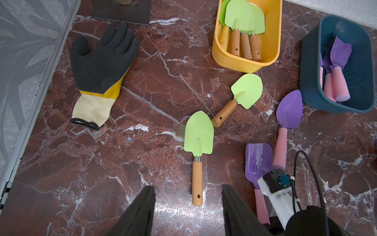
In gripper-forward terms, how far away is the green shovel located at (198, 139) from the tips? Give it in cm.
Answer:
Still 20cm.
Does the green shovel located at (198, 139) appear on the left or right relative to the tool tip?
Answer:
Right!
